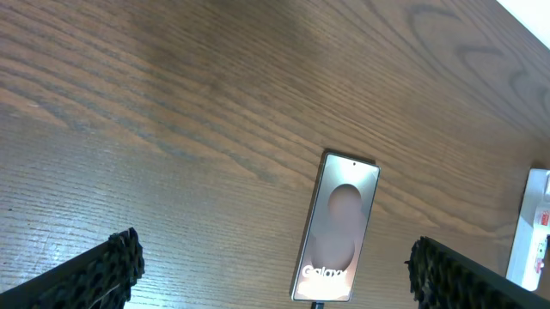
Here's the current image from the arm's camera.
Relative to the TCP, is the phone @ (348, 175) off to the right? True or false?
true
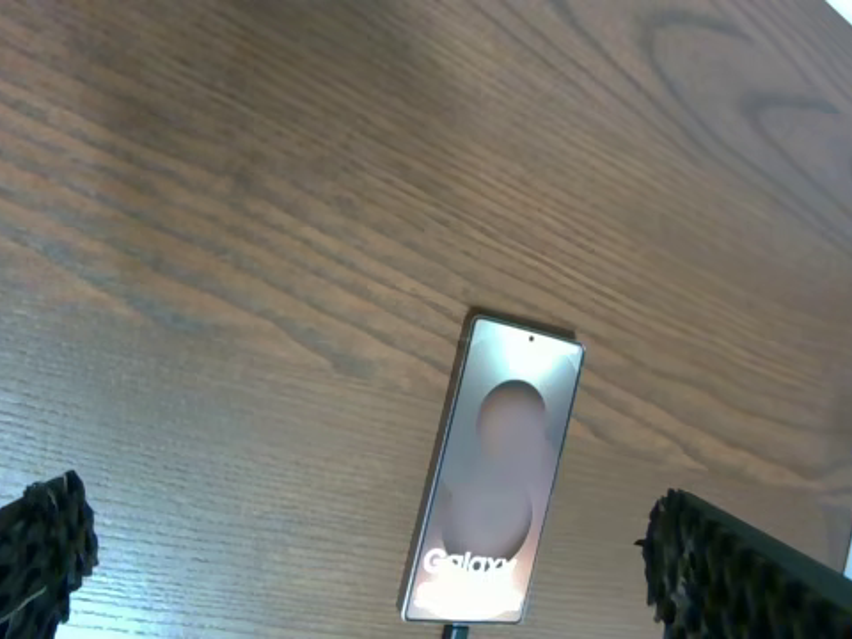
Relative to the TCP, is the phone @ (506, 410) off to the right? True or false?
true
